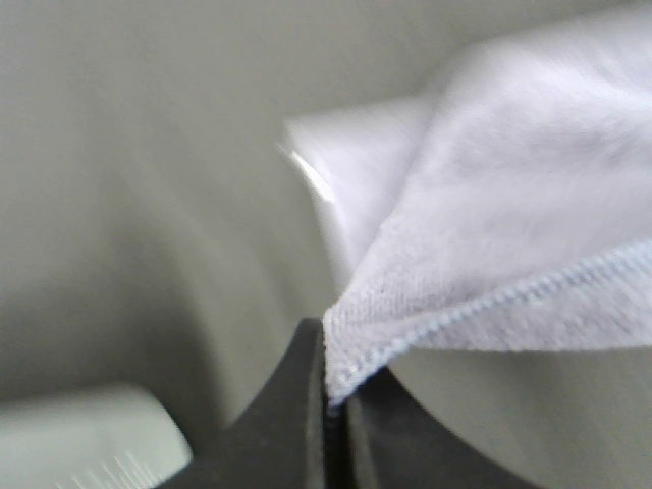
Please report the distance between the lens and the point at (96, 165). about 36.1 cm
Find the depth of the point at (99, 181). about 35.9 cm
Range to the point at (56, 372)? about 35.8 cm
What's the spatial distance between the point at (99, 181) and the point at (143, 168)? about 3.5 cm
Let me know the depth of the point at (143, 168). about 35.2 cm
